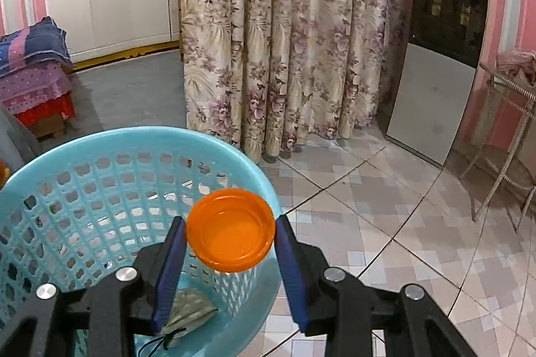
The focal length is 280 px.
Question: Rejecting the object shown lower in the frame, which of the orange plastic lid or the grey mask would be chosen?
Options: the grey mask | the orange plastic lid
Answer: the orange plastic lid

Question: Suppose the image is rotated 180 degrees. Which of the grey mask or the orange plastic lid would end up nearer the bottom edge?
Options: the grey mask | the orange plastic lid
Answer: the orange plastic lid

Question: A time-of-flight sensor at the camera times light round trips. Which gives the longer round trip: the orange plastic lid or the grey mask?
Options: the orange plastic lid | the grey mask
Answer: the grey mask

Question: Suppose someone insists the grey mask is not closer to the camera than the orange plastic lid. Are they wrong or right?
Options: wrong | right
Answer: right

